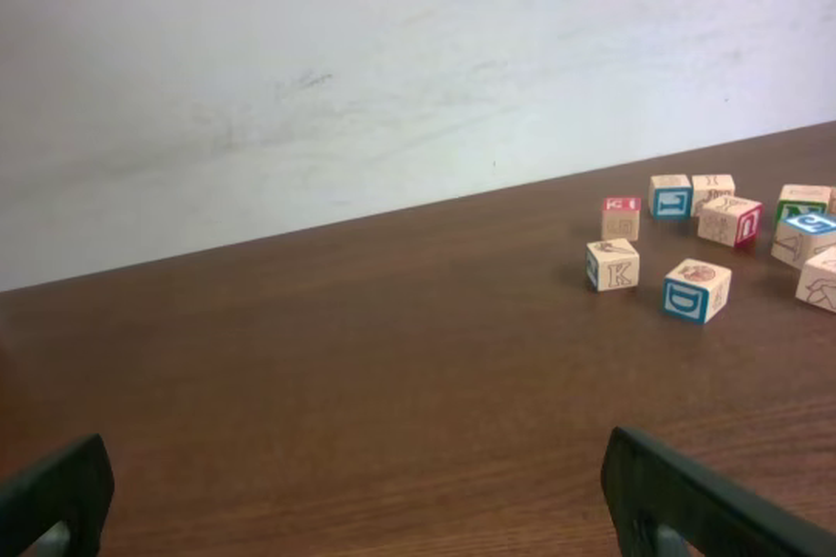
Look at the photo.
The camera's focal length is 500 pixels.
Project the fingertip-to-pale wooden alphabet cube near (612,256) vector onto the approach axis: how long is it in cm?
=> Approx. 28.7 cm.
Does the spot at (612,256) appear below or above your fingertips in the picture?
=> In the picture, the spot at (612,256) is above the fingertips.
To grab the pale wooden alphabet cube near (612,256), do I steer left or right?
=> Right, as far as I can tell.
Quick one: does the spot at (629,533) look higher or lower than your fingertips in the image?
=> In the image, the spot at (629,533) appears lower than the fingertips.
